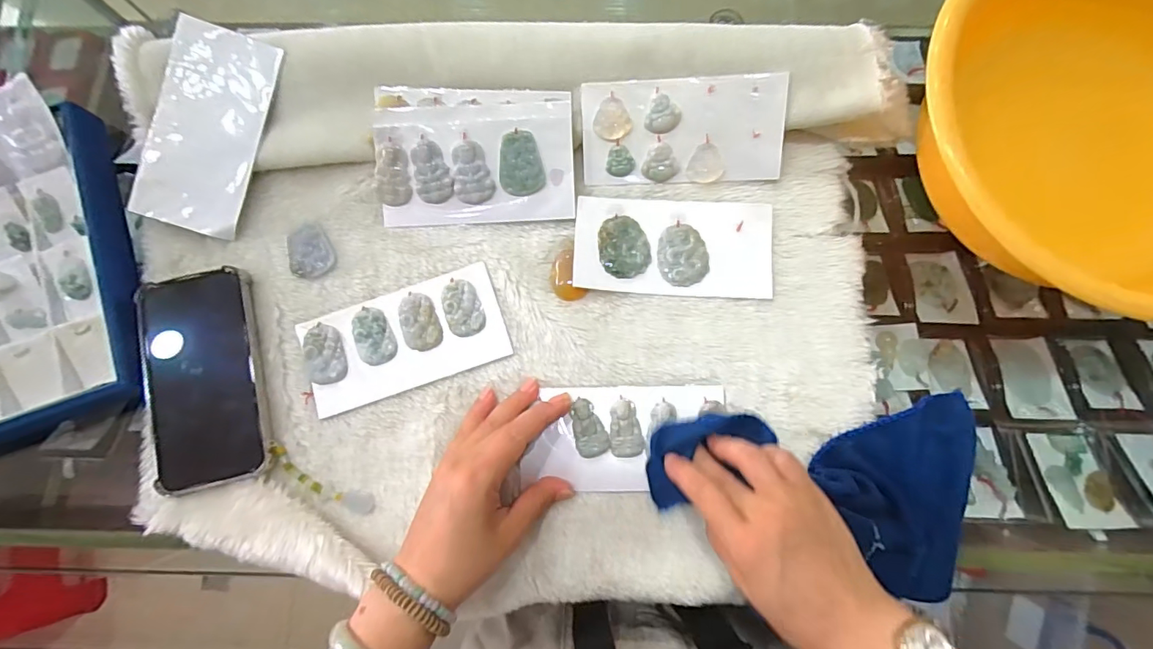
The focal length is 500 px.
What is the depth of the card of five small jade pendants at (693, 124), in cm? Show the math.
Opposite edges: (581, 131), (786, 120)
Physical size ~ 16.1 cm
Size in the image = sqrt((786 - 581)**2 + (131 - 120)**2) = 205 px
Depth = focal length * physical size / size in the image = 500 * 16.1 / 205 = 39.3 cm
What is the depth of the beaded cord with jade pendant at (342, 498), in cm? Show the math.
Opposite edges: (268, 453), (373, 511)
Physical size ~ 9.0 cm
Size in the image = sqrt((373 - 268)**2 + (511 - 453)**2) = 120 px
Depth = focal length * physical size / size in the image = 500 * 9.0 / 120 = 37.5 cm
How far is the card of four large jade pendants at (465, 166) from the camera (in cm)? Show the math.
Opposite edges: (374, 157), (572, 157)
Physical size ~ 15.7 cm
Size in the image = 572 - 374 = 198 px
Depth = focal length * physical size / size in the image = 500 * 15.7 / 198 = 39.6 cm
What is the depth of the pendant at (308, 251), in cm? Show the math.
Opposite edges: (312, 222), (312, 279)
Physical size ~ 4.6 cm
Size in the image = 279 - 222 = 57 px
Depth = focal length * physical size / size in the image = 500 * 4.6 / 57 = 40.4 cm
